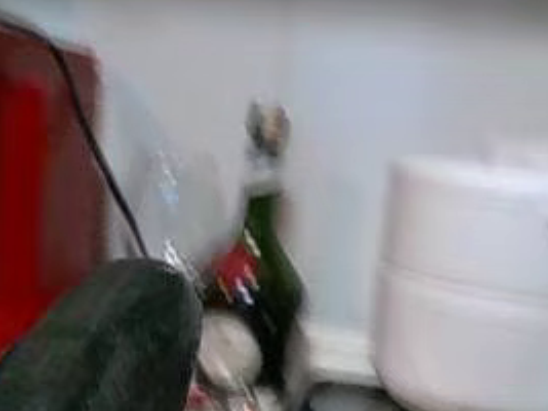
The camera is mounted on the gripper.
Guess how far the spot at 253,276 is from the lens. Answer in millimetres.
672 millimetres
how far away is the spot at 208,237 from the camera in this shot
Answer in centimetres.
68.5 centimetres
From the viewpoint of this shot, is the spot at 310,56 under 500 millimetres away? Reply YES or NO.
NO
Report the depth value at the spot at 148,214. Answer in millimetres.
679 millimetres
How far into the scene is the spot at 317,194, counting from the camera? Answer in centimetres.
77.0 centimetres
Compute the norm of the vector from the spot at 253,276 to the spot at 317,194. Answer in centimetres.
13.2 centimetres
